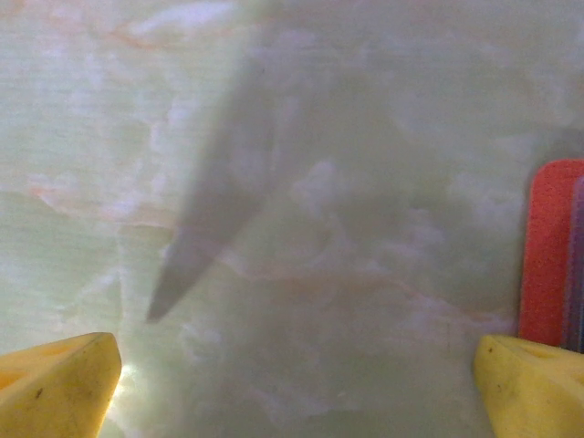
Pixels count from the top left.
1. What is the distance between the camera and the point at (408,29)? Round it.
4 inches
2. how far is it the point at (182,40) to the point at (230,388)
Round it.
4 inches
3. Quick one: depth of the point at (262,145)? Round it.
4 inches
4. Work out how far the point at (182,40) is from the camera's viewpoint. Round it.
4 inches
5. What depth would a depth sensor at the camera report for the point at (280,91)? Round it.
4 inches
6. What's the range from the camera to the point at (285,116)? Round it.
4 inches
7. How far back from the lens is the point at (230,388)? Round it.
4 inches
